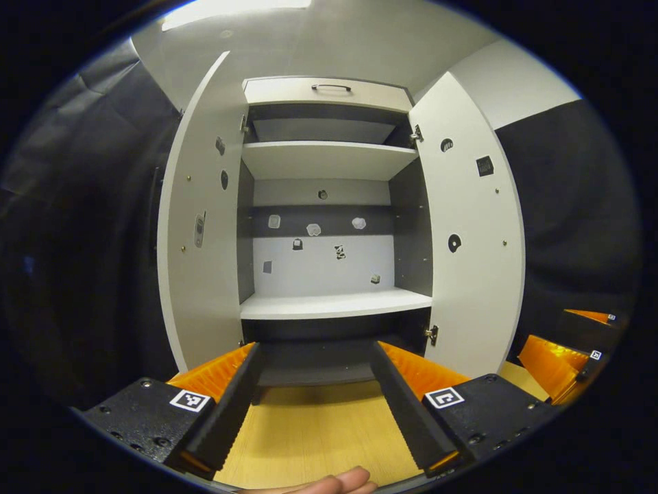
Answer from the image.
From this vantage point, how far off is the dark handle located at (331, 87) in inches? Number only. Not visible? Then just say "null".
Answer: 18.1
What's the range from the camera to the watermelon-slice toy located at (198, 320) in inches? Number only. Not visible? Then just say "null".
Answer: null
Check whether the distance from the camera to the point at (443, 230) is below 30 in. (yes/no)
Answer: Yes
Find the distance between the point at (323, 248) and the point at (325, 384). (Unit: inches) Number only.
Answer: 19.3
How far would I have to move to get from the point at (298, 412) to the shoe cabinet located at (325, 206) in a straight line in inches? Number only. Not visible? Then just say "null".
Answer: 29.3
